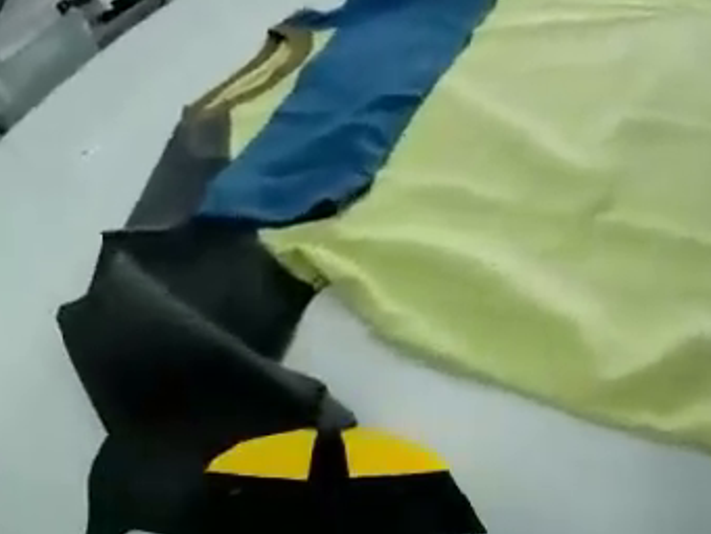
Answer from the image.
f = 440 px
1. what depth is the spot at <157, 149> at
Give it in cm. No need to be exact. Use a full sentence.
In camera coordinates, the spot at <157, 149> has a depth of 31 centimeters.
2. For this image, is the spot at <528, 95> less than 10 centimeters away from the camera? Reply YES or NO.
NO.
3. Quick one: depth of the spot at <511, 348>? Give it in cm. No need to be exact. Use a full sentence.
Measured from the camera, the spot at <511, 348> is 13 centimeters away.
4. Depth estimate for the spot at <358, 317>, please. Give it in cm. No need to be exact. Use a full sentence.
The spot at <358, 317> has a depth from the camera of 16 centimeters.
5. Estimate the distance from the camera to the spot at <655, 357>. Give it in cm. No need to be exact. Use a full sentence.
The spot at <655, 357> is at a depth of 11 centimeters.
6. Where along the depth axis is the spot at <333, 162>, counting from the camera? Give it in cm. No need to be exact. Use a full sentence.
Relative to the camera, the spot at <333, 162> sits at a depth of 21 centimeters.
